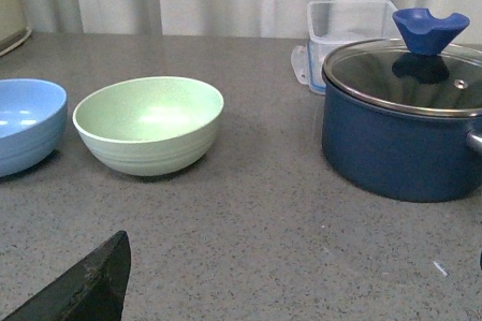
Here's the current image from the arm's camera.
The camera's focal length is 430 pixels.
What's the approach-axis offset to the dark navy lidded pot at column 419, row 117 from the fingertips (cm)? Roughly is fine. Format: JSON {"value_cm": 20}
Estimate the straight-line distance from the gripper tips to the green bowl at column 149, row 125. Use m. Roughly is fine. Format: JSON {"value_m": 0.37}
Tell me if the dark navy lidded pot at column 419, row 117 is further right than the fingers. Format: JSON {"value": true}
